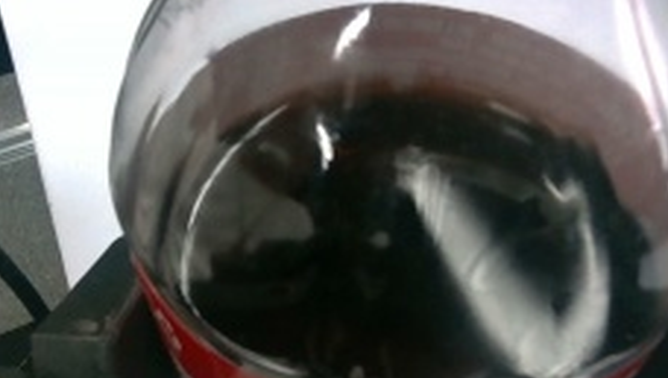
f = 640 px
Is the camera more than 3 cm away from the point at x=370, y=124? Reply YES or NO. YES
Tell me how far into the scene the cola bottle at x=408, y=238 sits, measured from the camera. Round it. 6 cm
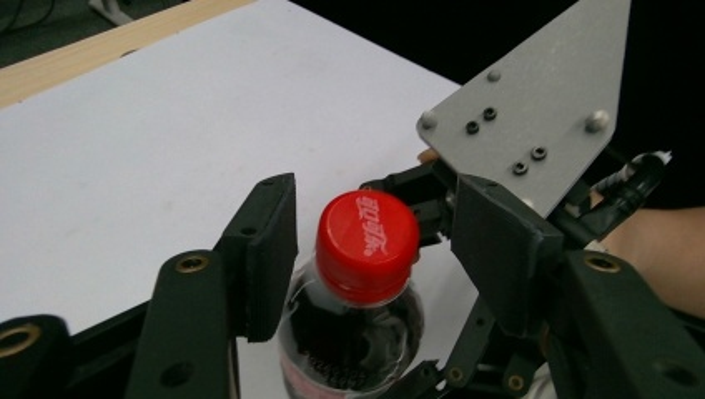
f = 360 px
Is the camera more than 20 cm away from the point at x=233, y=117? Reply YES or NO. YES
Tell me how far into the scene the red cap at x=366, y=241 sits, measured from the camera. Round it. 11 cm
